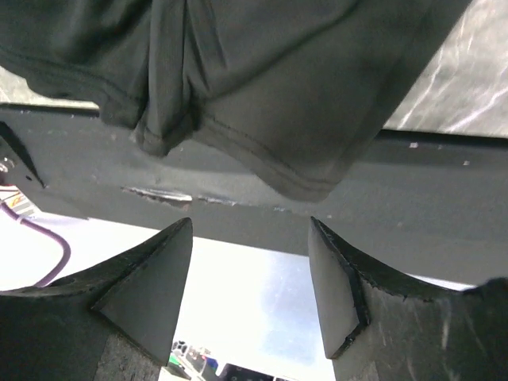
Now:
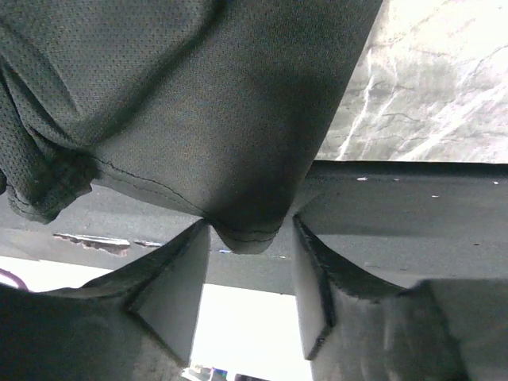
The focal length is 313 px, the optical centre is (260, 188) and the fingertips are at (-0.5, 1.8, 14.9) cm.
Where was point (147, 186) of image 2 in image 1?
[238, 138]
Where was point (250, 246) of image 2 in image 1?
[315, 195]
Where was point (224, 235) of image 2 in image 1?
[294, 184]
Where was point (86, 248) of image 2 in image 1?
[151, 201]
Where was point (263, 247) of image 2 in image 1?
[323, 196]
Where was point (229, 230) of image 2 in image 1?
[302, 179]
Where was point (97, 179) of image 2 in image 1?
[195, 131]
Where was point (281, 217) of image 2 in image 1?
[344, 171]
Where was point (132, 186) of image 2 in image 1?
[224, 138]
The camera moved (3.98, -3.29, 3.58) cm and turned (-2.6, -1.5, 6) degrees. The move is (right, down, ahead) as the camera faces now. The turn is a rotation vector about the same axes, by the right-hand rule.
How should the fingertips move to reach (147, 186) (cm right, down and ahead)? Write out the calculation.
Same point in image 1: (238, 138)
Lens distortion: small
Without the rotation = (238, 138) rotated by (2.6, 1.5, -6) degrees = (240, 126)
Shift in x = 240 - 147 = 93 px
Pixels from centre = 240 - 260 = -20 px
Depth = (focal length * move right - pixels from centre * move ahead) / shift = (313 * 3.98 - (-20) * 3.58) / 93 = (1245.74 - (-71.6)) / 93 = 1317.34 / 93 = 14.2 cm
Right of the camera = (x - centre x) * depth / focal length = (147 - 260) * 14.2 / 313 = -5.1 cm
Down from the camera = (y - centre y) * depth / focal length = (186 - 188) * 14.2 / 313 = -0.1 cm
From the fingertips = (right, down, depth) - fingertips = (-5.1, -0.1, 14.2) - (-0.5, 1.8, 14.9) = (-4.6, -1.9, -0.7) cm
Is that point where the fingertips would close? no
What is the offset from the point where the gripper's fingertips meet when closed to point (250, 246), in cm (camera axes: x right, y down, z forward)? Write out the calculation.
Same point in image 1: (315, 195)
Lens distortion: small
Without the rotation = (315, 195) rotated by (2.6, 1.5, -6) degrees = (323, 175)
Shift in x = 323 - 250 = 73 px
Pixels from centre = 323 - 260 = 63 px
Depth = (focal length * move right - pixels from centre * move ahead) / shift = (313 * 3.98 - 63 * 3.58) / 73 = (1245.74 - 225.54) / 73 = 1020.2 / 73 = 14.0 cm
Right of the camera = (x - centre x) * depth / focal length = (250 - 260) * 14.0 / 313 = -0.4 cm
Down from the camera = (y - centre y) * depth / focal length = (246 - 188) * 14.0 / 313 = 2.6 cm
From the fingertips = (right, down, depth) - fingertips = (-0.4, 2.6, 14.0) - (-0.5, 1.8, 14.9) = (0.1, 0.8, -0.9) cm
Is that point where the fingertips would close? yes
